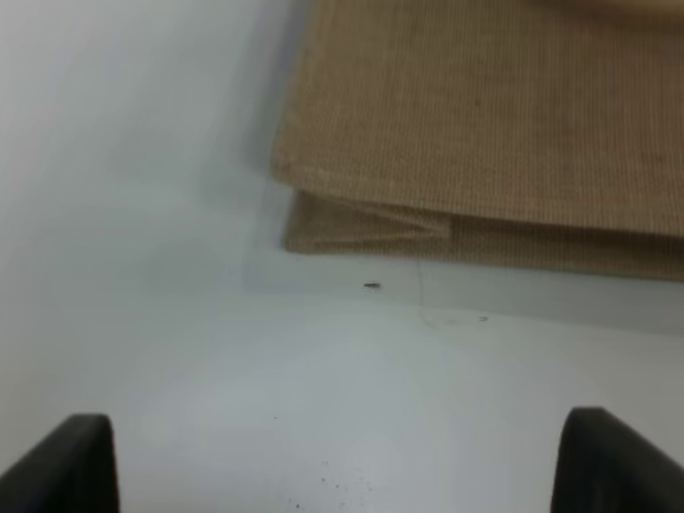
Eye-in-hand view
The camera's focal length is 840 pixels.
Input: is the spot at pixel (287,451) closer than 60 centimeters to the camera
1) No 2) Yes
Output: 2
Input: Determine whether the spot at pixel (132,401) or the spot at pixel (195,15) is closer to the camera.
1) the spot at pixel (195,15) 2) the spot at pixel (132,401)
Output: 2
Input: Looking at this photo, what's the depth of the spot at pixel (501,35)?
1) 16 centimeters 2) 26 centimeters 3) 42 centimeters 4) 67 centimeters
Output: 3
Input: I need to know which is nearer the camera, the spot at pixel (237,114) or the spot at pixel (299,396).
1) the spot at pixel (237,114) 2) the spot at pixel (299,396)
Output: 2
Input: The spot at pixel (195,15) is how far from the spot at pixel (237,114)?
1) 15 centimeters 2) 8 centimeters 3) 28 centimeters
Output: 2
